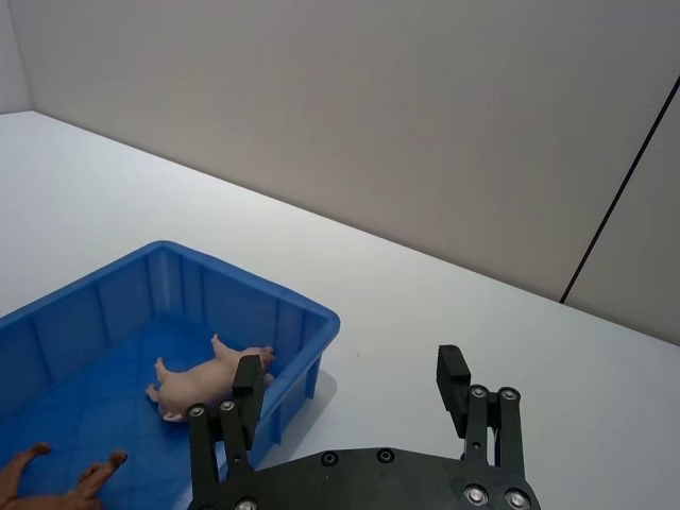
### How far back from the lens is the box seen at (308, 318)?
Close to 31.3 centimetres.

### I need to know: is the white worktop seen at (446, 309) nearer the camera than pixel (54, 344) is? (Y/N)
N

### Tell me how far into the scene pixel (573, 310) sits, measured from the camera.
I'd estimate 47.1 centimetres.

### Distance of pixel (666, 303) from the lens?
Its depth is about 46.3 centimetres.

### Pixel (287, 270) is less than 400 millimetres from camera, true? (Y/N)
N

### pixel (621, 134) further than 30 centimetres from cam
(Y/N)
Y

